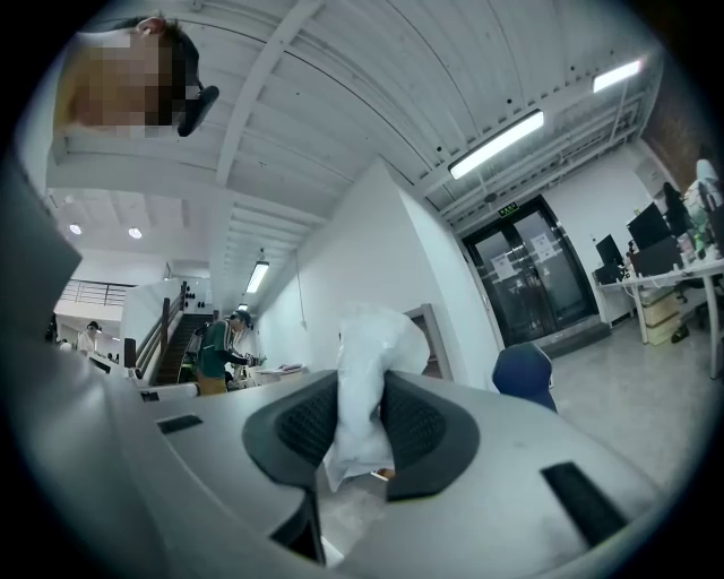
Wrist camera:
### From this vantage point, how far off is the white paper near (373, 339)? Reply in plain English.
Around 10 centimetres.

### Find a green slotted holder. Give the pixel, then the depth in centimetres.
No green slotted holder in view, so I can't say.

